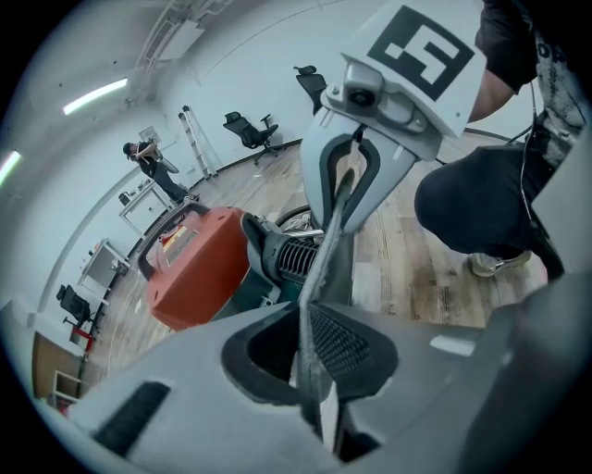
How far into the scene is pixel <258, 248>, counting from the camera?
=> 16 cm
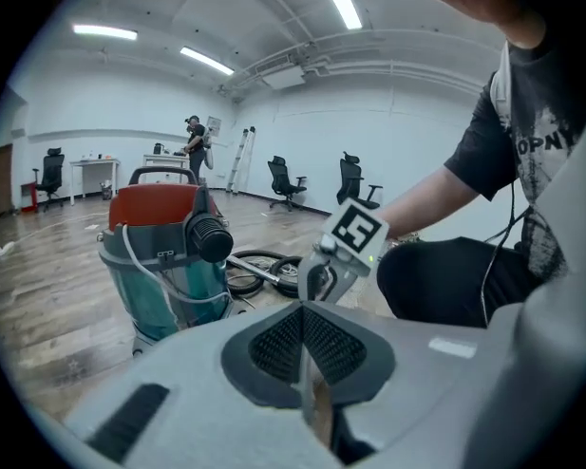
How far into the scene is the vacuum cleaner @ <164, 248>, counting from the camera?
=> 18 cm
